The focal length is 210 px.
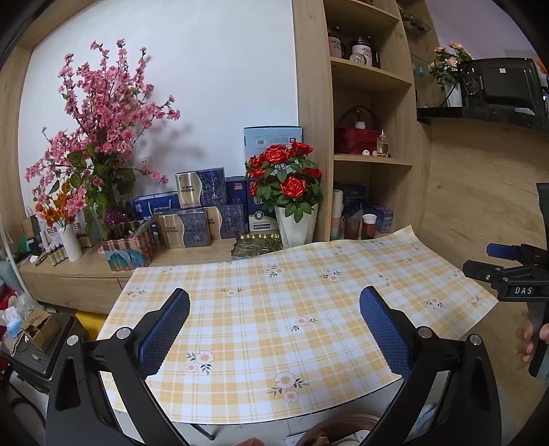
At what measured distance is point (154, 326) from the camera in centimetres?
7.3

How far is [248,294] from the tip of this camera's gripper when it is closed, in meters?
0.466

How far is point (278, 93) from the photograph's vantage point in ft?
2.947

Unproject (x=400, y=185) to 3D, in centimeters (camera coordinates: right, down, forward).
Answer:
(60.0, -20.3, 85.2)

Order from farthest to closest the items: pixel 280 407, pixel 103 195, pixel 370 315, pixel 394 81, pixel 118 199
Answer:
pixel 118 199
pixel 103 195
pixel 394 81
pixel 280 407
pixel 370 315

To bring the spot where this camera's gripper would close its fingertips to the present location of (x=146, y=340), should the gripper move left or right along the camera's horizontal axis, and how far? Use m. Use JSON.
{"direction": "left", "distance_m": 0.050}

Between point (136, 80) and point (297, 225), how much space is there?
1057mm

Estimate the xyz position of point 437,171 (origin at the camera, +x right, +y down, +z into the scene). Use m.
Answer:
(0.742, -0.255, 0.713)

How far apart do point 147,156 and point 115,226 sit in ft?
1.273

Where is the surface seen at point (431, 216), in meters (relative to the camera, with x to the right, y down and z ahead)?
(0.747, -0.055, 0.788)

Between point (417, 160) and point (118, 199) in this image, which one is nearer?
point (417, 160)

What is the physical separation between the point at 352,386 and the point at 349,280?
0.350 m

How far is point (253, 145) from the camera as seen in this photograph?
90.2cm

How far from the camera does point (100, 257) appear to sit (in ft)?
2.631

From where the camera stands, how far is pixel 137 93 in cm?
56.9

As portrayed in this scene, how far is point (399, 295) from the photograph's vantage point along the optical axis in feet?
1.666

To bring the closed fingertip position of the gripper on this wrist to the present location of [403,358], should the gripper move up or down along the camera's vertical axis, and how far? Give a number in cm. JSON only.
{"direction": "down", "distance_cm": 1.7}

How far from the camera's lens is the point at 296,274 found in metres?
0.650

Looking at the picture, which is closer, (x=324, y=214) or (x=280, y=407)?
(x=280, y=407)

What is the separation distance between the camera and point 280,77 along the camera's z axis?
864 millimetres

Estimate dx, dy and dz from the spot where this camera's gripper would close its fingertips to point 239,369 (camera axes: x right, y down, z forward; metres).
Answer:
(-0.065, 0.243, 0.213)

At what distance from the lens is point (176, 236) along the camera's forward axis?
873 mm

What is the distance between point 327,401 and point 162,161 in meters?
1.128

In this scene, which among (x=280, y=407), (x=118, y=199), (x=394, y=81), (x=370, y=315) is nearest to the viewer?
(x=370, y=315)

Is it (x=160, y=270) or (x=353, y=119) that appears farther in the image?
(x=353, y=119)

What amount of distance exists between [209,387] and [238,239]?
69.7 cm

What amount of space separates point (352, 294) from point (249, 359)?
1.084 ft
